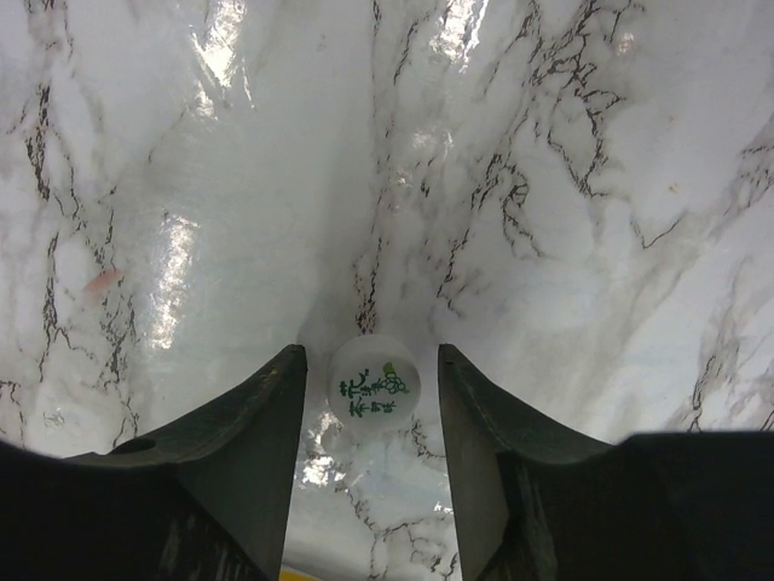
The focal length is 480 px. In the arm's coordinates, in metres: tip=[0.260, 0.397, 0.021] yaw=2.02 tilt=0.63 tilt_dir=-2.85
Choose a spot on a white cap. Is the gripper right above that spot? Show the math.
White cap: at (375, 387)
Spot straight below the gripper: (370, 355)
Offset right in the picture: about 0.001 m
Offset up in the picture: about -0.008 m
Picture right, in the arm's axes = (cos(yaw), sin(yaw)) = (cos(2.02), sin(2.02)) = (-0.434, 0.901)
Picture up, in the arm's axes = (-sin(yaw), cos(yaw)) = (-0.901, -0.434)
Move = offset right * picture right + offset up * picture up = 0.001 * (-0.434, 0.901) + (-0.008) * (-0.901, -0.434) = (0.007, 0.004) m
Target = tip + move = (0.260, 0.397) + (0.007, 0.004) = (0.267, 0.401) m
Distance to move = sqrt(0.007^2 + 0.004^2) = 0.008 m
Lined up (within 0.02 m)? 0.008 < 0.02, so yes
